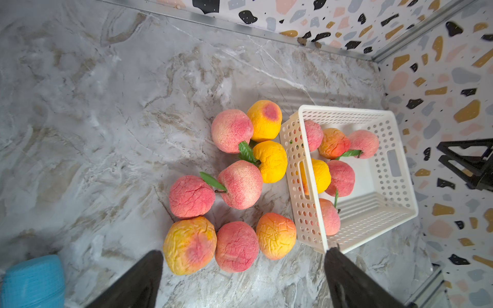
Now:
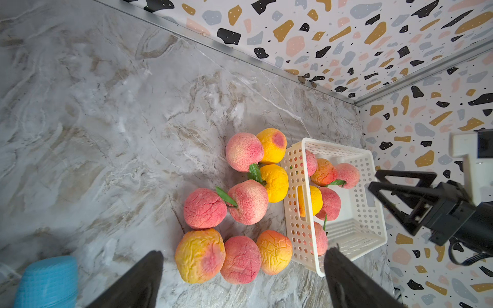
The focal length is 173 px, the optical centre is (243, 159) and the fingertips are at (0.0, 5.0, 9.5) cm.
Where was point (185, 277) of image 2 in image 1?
[172, 269]
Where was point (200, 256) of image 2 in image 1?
[184, 246]
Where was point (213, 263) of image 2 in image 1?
[200, 253]
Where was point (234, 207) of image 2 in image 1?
[224, 192]
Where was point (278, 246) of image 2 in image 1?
[278, 229]
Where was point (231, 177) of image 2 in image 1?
[223, 160]
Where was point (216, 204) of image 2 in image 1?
[199, 191]
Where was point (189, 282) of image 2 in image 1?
[176, 274]
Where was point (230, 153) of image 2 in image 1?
[214, 134]
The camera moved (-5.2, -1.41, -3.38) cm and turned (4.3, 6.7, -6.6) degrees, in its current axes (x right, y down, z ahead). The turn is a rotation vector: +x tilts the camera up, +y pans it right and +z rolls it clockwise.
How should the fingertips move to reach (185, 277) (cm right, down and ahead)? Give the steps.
In image 1: (172, 269)
Lens distortion: small
Without the rotation = (172, 269) rotated by (-4.3, -6.7, 6.6) degrees = (128, 285)
Parallax in x = 128 - 185 = -57 px
Pixels from centre = 128 - 243 = -115 px
Depth = (focal length * move right - pixels from centre * move ahead) / parallax = (173 * (-5.2) - (-115) * (-3.38)) / (-57) = (-899.6 - 388.7) / (-57) = -1288.3 / (-57) = 22.6 cm
Right of the camera ~ -7.6 cm
Down from the camera ~ 14.3 cm
Offset = (right, down, depth) - fingertips = (-7.6, 14.3, 22.6) - (0.0, 5.0, 9.5) = (-7.6, 9.3, 13.1) cm
Is that point where the fingertips would close? no
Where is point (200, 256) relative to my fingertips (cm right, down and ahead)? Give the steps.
In image 1: (184, 246)
Lens distortion: small
Without the rotation = (184, 246) rotated by (-4.3, -6.7, 6.6) degrees = (146, 259)
Parallax in x = 146 - 200 = -54 px
Pixels from centre = 146 - 243 = -97 px
Depth = (focal length * move right - pixels from centre * move ahead) / parallax = (173 * (-5.2) - (-97) * (-3.38)) / (-54) = (-899.6 - 327.86) / (-54) = -1227.46 / (-54) = 22.7 cm
Right of the camera ~ -5.7 cm
Down from the camera ~ 11.7 cm
Offset = (right, down, depth) - fingertips = (-5.7, 11.7, 22.7) - (0.0, 5.0, 9.5) = (-5.7, 6.7, 13.2) cm
Is that point where the fingertips would close? no
